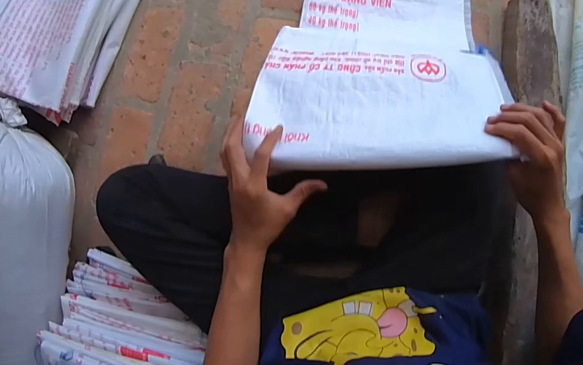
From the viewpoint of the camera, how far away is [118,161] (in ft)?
2.195

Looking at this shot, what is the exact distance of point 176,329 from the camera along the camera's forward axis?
1.838 feet

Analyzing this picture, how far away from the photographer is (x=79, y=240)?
25.86 inches

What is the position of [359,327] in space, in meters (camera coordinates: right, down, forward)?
(0.080, 0.184, 0.443)

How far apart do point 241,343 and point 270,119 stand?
0.283 metres

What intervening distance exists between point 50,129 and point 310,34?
510mm

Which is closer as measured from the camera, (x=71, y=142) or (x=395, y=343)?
(x=395, y=343)

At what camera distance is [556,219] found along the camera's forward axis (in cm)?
35.0

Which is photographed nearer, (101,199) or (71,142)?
(101,199)

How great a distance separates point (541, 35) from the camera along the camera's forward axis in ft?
1.779

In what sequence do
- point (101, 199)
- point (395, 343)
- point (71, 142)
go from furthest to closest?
point (71, 142) → point (101, 199) → point (395, 343)

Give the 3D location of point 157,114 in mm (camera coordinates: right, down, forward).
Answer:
(-256, -122, 673)

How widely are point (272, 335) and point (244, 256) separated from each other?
0.114 meters

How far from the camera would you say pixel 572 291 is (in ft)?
1.128

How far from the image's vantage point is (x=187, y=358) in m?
0.525

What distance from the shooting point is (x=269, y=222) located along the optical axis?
1.472 ft

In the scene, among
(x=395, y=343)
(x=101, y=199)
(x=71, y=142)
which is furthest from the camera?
(x=71, y=142)

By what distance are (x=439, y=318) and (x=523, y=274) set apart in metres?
0.218

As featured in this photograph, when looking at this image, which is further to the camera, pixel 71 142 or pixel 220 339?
pixel 71 142

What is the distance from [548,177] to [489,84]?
0.516 feet

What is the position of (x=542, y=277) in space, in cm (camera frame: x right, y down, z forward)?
(30.5, 13.0, 38.2)

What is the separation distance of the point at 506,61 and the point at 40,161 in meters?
0.829

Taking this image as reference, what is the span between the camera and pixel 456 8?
632mm
